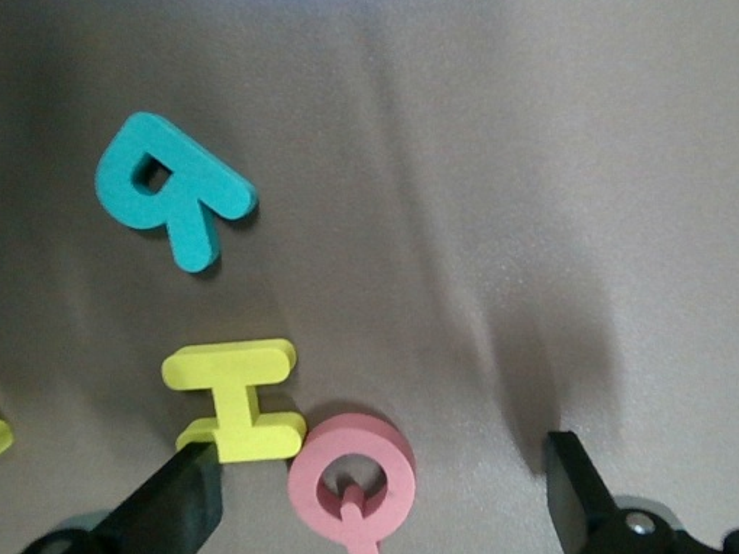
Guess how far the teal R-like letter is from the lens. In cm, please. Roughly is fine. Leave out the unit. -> 13
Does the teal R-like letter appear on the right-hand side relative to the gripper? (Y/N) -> N
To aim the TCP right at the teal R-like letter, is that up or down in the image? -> up
